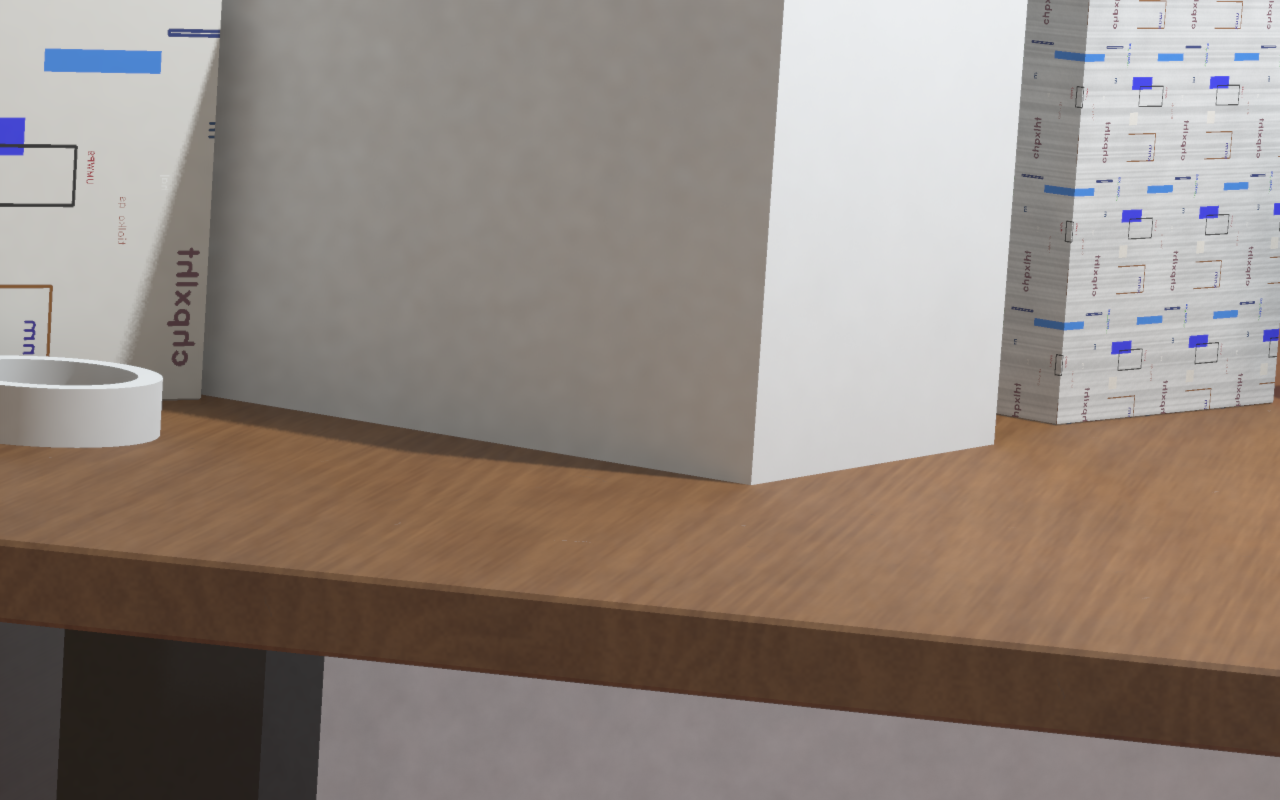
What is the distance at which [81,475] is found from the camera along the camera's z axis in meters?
1.844

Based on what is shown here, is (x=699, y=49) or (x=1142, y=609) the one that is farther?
(x=699, y=49)

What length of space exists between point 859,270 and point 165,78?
31.4cm

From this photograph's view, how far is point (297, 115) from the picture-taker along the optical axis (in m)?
2.048

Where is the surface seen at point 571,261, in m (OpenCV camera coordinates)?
(-0.029, -0.058, 1.973)

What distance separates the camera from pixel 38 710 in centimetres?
319.4

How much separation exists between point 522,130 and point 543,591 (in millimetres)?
373

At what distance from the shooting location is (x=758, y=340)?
75.77 inches

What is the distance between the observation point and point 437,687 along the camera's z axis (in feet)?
15.647

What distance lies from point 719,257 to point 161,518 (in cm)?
29.2

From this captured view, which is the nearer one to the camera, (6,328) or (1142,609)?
(1142,609)

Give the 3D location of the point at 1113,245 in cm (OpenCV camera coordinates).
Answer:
(21.9, -7.1, 218.4)

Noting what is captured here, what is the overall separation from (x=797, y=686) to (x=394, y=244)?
454 millimetres

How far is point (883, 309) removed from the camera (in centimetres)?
200.2

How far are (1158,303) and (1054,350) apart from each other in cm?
7.5

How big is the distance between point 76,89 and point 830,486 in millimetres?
368

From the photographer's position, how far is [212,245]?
2080mm

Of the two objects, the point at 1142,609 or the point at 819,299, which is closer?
the point at 1142,609

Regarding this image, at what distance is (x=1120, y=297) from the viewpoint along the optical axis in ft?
7.197

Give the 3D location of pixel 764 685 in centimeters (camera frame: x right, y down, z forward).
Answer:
(4.3, 9.9, 163.5)

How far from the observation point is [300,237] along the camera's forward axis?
2.052 metres
